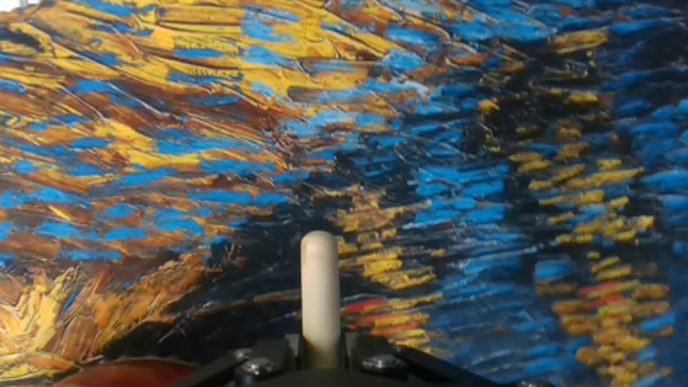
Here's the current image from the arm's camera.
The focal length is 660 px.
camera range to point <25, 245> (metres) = 0.391
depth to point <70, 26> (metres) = 0.366
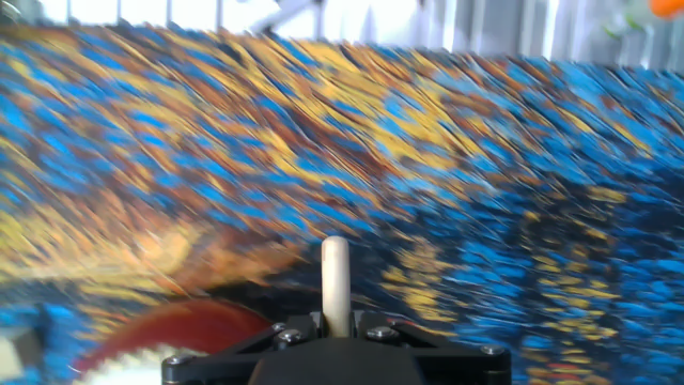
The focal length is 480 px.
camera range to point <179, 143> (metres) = 0.395
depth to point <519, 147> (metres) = 0.398
